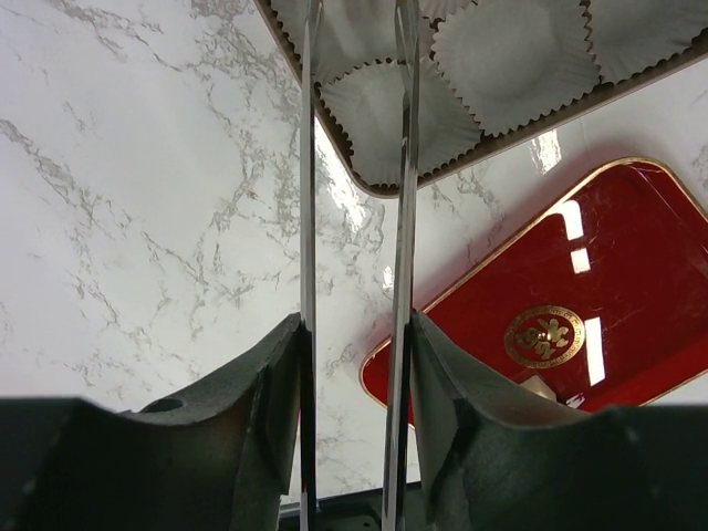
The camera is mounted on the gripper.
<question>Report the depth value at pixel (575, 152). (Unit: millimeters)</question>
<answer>The depth is 252 millimeters.</answer>
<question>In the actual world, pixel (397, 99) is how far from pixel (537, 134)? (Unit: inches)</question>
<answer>That's roughly 3.0 inches.</answer>
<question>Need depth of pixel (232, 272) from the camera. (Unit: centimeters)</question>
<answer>The camera is 31.2 centimeters from pixel (232, 272).</answer>
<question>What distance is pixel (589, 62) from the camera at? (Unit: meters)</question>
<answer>Looks like 0.207 meters.</answer>
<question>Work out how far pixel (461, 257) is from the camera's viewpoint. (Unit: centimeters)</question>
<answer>28.9 centimeters.</answer>
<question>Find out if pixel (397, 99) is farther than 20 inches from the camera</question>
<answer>no</answer>
